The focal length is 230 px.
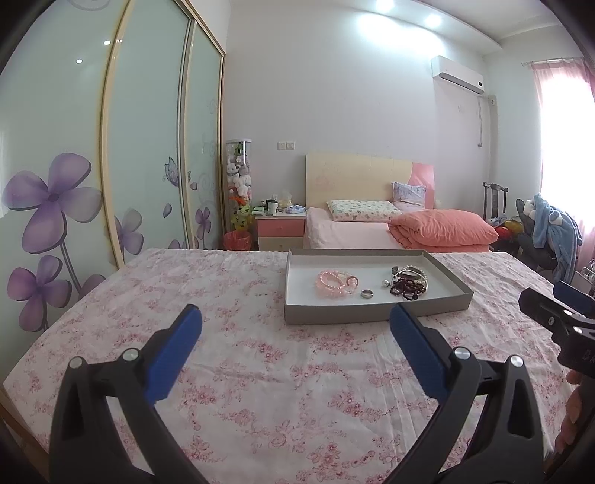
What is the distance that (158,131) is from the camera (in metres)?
1.060

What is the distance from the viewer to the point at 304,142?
2.178 metres

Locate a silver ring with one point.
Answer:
(366,293)

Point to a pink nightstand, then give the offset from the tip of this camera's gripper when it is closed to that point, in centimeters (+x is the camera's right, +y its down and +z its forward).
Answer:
(281, 232), offset (-14.1, -13.1, 197.7)

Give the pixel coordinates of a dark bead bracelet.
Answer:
(407, 287)

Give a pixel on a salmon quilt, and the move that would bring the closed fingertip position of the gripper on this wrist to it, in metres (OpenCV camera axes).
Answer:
(442, 231), offset (0.871, -0.104, 1.037)

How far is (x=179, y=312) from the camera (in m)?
0.320

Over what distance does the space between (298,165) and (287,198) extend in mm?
386

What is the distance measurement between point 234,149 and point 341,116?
1.146 meters

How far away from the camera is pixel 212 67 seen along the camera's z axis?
158.4 centimetres

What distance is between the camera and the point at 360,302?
14.20 inches

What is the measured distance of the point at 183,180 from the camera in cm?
143.1

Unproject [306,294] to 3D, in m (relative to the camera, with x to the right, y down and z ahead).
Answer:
(0.016, 0.088, 0.384)

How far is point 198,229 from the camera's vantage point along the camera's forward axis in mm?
1738

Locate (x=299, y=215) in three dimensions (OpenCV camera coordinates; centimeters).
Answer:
(2.3, -25.1, 208.3)

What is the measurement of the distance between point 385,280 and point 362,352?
0.595 feet

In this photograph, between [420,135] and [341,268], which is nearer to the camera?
[341,268]

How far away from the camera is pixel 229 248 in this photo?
6.663 ft

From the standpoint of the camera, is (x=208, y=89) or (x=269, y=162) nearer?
(x=208, y=89)

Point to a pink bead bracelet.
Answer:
(332, 282)

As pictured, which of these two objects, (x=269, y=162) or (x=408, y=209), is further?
(x=269, y=162)

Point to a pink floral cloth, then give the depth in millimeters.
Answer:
[260, 372], 227 millimeters

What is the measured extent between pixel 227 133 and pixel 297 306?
2.315m
